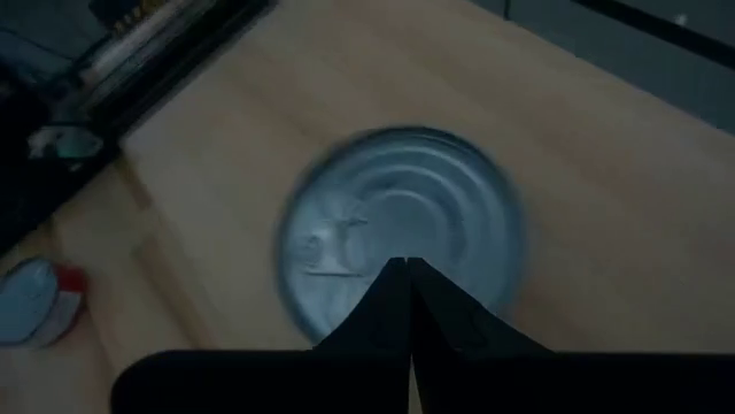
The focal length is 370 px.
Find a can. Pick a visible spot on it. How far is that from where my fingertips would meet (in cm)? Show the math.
Where the fingertips would meet: at (403, 272), depth ≈ 10.9 cm
Can: at (41, 285), depth ≈ 35.7 cm
Ahead = object depth − fingertip depth = 35.7 − 10.9 = 24.8 cm
Right of the fingertips ≈ -32.6 cm
Down from the fingertips ≈ 5.5 cm
Distance = √(ahead² + right² + down²) = √(24.8² + (-32.6)² + 5.5²) = 41.3 cm
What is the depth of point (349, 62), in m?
0.20
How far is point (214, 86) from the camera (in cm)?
22.6
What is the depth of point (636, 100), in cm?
15.6
